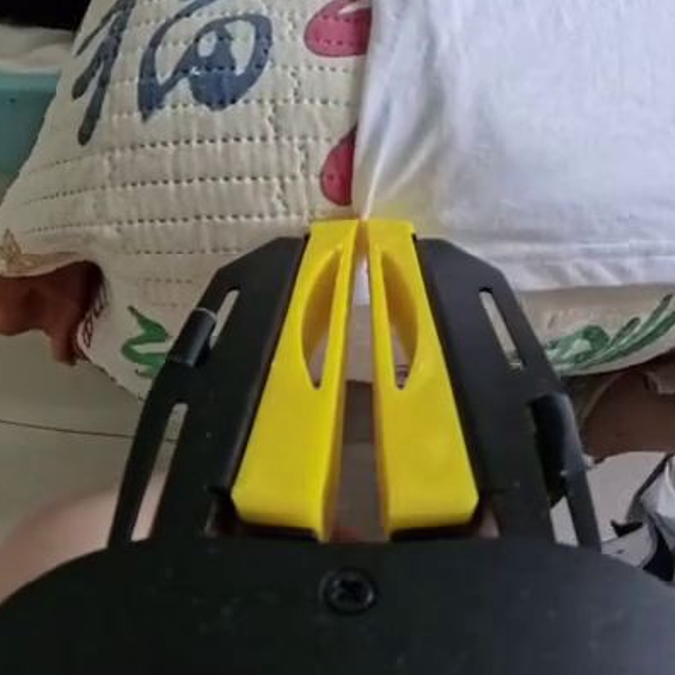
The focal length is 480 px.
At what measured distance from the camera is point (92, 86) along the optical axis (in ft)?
0.541

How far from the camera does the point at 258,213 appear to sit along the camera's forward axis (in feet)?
0.560

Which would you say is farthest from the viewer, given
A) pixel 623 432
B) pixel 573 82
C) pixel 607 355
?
pixel 623 432

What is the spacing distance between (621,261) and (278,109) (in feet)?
0.542

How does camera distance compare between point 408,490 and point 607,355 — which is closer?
point 408,490

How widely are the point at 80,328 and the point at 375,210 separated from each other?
0.968ft

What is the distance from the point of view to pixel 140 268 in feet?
0.617

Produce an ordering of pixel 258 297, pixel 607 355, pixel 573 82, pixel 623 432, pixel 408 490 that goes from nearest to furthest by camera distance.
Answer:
1. pixel 408 490
2. pixel 258 297
3. pixel 573 82
4. pixel 607 355
5. pixel 623 432

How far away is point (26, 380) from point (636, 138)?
0.719 m

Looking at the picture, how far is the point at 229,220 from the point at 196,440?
11.4 cm

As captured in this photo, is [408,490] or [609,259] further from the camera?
[609,259]

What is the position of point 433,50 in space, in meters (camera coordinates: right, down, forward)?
(0.039, -0.115, 0.166)

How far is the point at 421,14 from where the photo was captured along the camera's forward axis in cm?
16.7

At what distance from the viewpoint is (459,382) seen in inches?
3.20

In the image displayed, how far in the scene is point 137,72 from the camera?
0.159 m

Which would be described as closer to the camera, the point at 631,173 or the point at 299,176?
the point at 299,176

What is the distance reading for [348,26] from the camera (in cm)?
16.7

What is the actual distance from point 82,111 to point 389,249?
0.488ft

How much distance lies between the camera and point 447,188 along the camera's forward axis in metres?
0.169

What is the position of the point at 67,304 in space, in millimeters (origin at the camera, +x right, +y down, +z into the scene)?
(-203, -16, 330)

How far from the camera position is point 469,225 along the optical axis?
0.174 m

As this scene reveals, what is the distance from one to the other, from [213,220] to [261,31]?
0.255 ft

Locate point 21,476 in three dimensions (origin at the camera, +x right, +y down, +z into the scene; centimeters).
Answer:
(-42.3, 21.0, 57.1)
